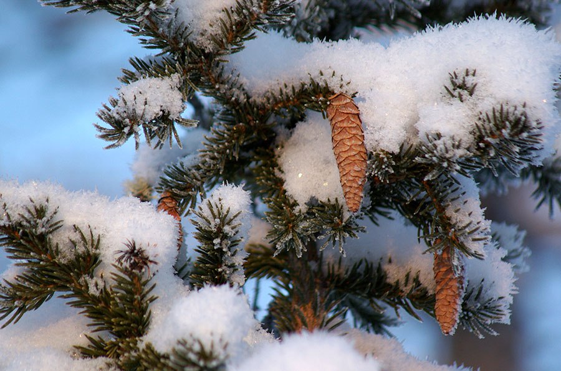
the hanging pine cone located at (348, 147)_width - 2.7 centimetres
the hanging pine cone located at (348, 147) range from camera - 54.2 centimetres
